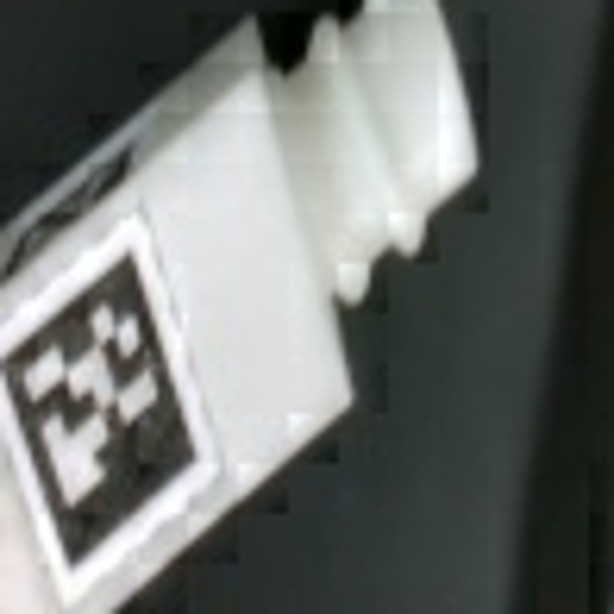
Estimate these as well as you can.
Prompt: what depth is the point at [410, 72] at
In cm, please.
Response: About 14.0 centimetres.

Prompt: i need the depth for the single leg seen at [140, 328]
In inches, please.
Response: About 5.3 inches.

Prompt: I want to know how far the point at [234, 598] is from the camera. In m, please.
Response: About 0.174 metres.

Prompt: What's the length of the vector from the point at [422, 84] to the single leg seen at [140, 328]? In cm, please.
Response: About 4.4 centimetres.

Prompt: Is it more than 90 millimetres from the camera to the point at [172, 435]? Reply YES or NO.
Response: YES.

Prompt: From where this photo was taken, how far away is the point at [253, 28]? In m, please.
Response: About 0.153 metres.

